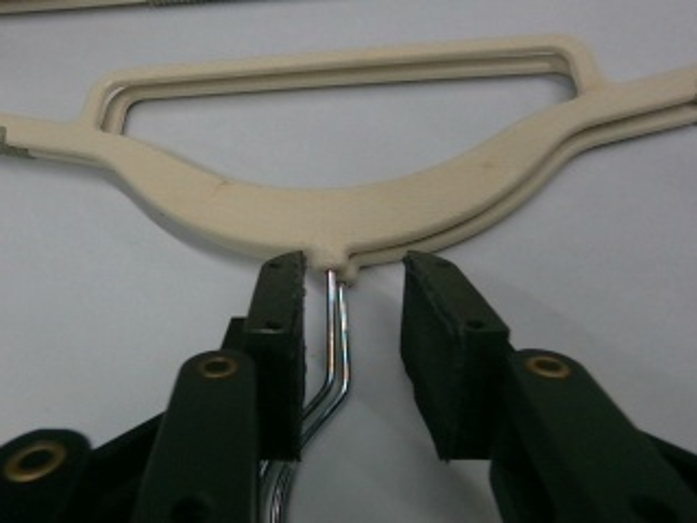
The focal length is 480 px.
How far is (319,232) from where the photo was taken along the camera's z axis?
0.124 meters

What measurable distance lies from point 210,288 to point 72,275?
0.040 meters

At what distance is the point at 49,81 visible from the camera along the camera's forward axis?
0.530 ft

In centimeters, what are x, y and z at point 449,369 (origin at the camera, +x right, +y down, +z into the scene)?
(1.5, 1.7, 7.4)

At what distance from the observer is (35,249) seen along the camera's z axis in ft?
0.428

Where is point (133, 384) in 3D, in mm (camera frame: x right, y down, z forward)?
(-53, 30, 112)

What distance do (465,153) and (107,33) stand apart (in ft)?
0.460

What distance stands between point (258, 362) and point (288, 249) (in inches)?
2.12

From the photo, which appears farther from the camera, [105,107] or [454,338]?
[105,107]

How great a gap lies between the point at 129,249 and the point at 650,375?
13.3 cm

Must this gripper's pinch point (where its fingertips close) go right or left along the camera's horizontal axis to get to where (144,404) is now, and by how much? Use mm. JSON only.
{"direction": "left", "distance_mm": 49}

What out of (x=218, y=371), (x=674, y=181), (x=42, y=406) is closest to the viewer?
(x=218, y=371)

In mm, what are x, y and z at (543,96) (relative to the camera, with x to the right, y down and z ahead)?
(59, -50, 147)

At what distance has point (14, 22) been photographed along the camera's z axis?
17.8cm

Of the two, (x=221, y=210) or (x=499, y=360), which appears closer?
(x=499, y=360)

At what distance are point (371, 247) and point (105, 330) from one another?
72 mm

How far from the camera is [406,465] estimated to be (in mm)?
102

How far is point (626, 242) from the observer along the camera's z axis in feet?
0.405

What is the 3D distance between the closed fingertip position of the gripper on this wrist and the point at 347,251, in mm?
13

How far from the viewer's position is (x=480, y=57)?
0.152 m

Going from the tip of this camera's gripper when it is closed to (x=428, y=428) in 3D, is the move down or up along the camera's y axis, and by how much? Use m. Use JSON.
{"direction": "down", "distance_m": 0.028}

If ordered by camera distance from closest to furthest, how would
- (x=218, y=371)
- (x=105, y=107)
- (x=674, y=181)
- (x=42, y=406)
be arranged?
(x=218, y=371) → (x=42, y=406) → (x=674, y=181) → (x=105, y=107)

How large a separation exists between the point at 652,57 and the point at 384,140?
0.087 m

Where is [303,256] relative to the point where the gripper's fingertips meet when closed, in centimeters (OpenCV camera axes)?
(-1.2, -0.8, 0.6)

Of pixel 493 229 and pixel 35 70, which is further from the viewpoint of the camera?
pixel 35 70

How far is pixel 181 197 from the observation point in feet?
0.427

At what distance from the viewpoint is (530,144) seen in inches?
5.25
